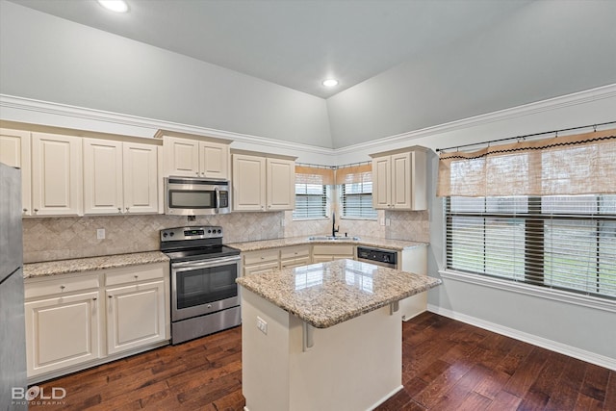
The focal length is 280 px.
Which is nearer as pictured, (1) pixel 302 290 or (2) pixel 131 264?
(1) pixel 302 290

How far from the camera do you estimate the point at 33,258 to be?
2.85 metres

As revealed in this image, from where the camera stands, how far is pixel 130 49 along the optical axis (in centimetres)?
279

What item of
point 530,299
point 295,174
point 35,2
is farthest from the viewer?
point 295,174

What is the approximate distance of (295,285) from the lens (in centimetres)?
200

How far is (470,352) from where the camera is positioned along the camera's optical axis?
116 inches

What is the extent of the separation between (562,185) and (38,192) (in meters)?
5.10

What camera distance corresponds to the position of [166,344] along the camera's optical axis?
3.10 m

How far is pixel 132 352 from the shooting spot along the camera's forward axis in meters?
2.90

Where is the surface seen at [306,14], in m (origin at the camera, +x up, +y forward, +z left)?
(1.65, 2.43, 0.01)

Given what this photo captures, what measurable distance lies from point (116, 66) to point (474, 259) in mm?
4670

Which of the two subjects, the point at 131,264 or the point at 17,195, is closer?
the point at 17,195

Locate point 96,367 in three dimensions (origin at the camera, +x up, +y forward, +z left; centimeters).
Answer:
(-156, 271, 204)

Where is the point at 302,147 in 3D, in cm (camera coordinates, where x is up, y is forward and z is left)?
(104, 505, 10)

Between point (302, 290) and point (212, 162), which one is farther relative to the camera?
point (212, 162)

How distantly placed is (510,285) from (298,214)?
3.23 m

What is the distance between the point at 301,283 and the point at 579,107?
3253mm

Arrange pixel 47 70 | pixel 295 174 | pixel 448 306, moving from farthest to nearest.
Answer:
pixel 295 174
pixel 448 306
pixel 47 70

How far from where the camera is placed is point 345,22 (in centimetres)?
253

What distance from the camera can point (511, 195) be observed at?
3.19m

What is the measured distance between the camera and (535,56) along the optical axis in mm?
2660

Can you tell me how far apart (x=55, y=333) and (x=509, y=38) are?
4.90 metres

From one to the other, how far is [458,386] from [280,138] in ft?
12.8
